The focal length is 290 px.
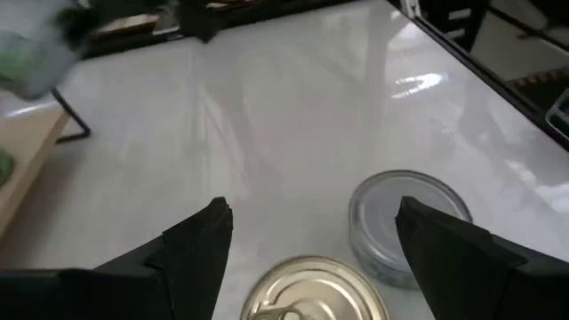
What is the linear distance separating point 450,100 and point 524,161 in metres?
0.10

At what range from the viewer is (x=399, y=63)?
15.73 inches

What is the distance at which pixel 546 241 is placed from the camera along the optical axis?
0.717 ft

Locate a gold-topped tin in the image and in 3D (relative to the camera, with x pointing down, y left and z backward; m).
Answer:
(311,289), at (0.077, -0.015, -0.175)

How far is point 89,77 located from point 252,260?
17.95 inches

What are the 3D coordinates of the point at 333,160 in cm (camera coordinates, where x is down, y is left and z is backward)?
(-0.3, -4.8, -29.9)

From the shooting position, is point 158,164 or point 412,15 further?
point 412,15

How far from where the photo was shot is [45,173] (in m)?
0.34

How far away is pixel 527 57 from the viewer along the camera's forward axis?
1.69 m

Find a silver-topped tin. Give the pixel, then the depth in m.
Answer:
(380, 208), 0.216 m

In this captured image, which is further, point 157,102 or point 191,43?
point 191,43

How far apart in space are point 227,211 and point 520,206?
26.1 centimetres

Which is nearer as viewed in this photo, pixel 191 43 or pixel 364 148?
pixel 364 148

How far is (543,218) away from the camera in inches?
9.09

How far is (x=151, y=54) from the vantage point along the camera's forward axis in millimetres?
513

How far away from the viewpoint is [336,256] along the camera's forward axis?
0.23 meters

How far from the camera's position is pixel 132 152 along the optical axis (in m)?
0.35

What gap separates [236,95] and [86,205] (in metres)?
0.22

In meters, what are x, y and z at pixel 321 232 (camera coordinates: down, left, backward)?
(0.059, -0.029, -0.247)
